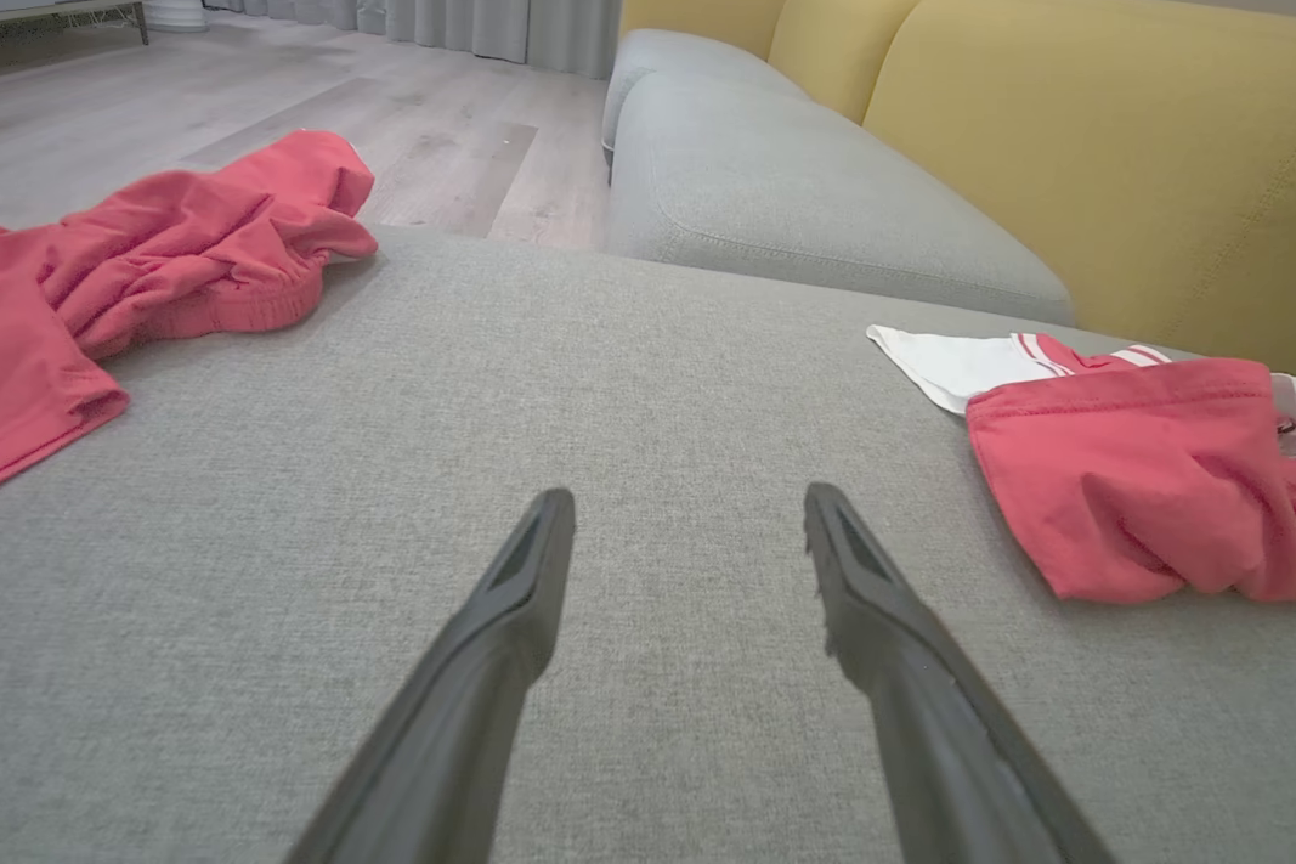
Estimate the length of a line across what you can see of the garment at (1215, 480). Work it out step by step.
Real span ≈ 9.3 cm
Opposite edges: (1201, 590), (1231, 359)
Span in pixels = √((1231 - 1201)² + (590 - 359)²) = 233 px
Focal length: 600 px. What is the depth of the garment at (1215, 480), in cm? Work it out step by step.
Depth = focal length × real span / span in pixels = 600 × 9.3 / 233 = 23.9 cm
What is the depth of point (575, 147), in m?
2.04
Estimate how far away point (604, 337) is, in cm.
31.4
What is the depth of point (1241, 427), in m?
0.22
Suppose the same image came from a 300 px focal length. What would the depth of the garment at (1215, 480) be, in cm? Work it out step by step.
Depth = focal length × real span / span in pixels = 300 × 9.3 / 233 = 12.0 cm
